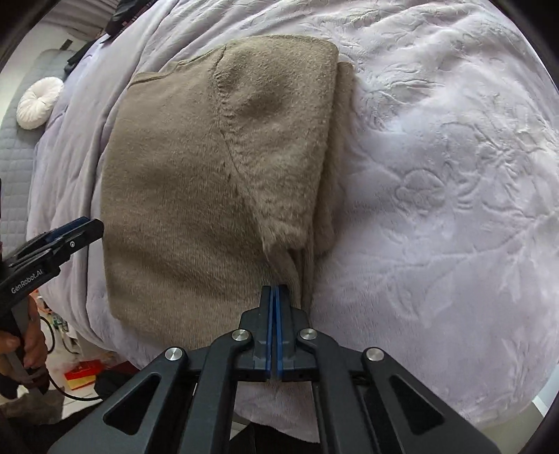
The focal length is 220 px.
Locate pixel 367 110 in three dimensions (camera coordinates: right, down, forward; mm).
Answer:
(69, -96, 128)

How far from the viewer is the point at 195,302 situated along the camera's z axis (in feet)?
0.451

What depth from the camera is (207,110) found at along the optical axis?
0.142 m

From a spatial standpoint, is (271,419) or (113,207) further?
(113,207)

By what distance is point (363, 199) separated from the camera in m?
0.130

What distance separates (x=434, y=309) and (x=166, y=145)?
0.748 ft

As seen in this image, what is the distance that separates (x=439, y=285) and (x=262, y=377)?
117mm

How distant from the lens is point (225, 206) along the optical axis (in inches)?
5.07

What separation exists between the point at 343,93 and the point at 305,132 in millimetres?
62

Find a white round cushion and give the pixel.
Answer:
[38, 101]

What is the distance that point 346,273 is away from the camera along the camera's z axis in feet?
0.429

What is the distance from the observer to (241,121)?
0.131 metres

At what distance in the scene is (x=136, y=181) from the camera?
0.153 metres

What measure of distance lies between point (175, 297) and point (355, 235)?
13.2 cm

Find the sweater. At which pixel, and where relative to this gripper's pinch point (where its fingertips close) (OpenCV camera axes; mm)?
[182, 174], offset (-67, -82, 10)

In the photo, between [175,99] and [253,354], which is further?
[175,99]

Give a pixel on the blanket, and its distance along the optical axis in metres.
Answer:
[436,174], 0.110 metres

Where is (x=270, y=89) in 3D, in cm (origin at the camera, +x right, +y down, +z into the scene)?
(-0.2, -10.6, 12.6)

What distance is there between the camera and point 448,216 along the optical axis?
106 millimetres

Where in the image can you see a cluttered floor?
[83, 374]
